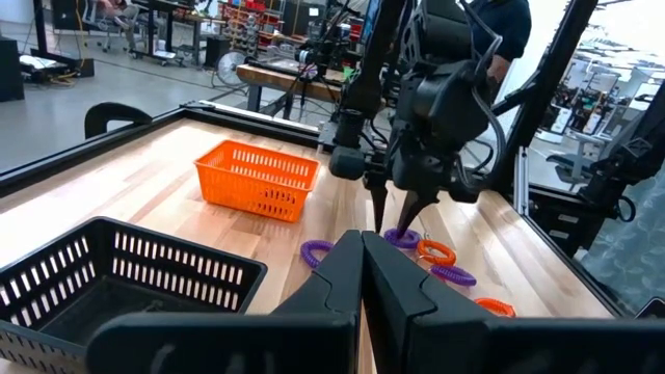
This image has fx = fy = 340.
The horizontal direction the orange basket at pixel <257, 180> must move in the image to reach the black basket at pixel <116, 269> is left.
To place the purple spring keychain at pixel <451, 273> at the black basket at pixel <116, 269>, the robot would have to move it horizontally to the left in the image.
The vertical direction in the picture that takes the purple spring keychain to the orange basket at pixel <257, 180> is up.
